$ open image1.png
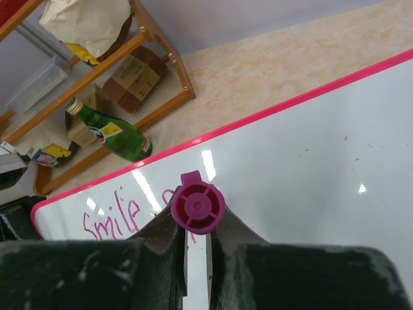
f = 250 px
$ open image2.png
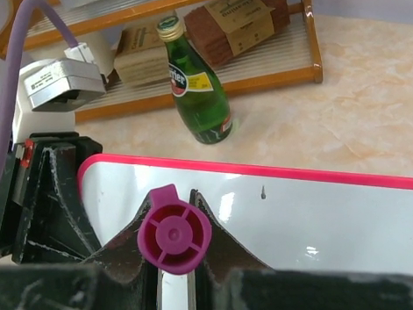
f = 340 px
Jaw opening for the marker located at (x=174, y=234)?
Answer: 1.5 cm
